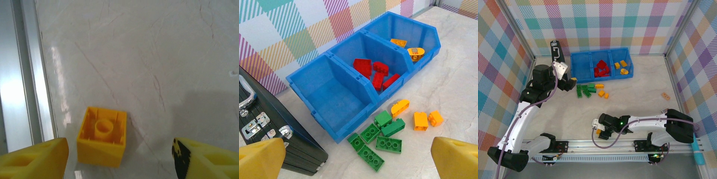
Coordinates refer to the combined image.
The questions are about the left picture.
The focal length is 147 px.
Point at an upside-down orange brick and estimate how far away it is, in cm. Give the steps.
Location: (101, 141)
Opposite edges: (98, 164), (105, 109)
Apparent span = √((105 - 98)² + (164 - 109)²) = 55 px
Real span ≈ 4.2 cm
Depth = focal length × real span / apparent span = 147 × 4.2 / 55 = 11.2 cm
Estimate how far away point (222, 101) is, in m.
0.128
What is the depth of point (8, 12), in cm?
13.0
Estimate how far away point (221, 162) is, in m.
0.070
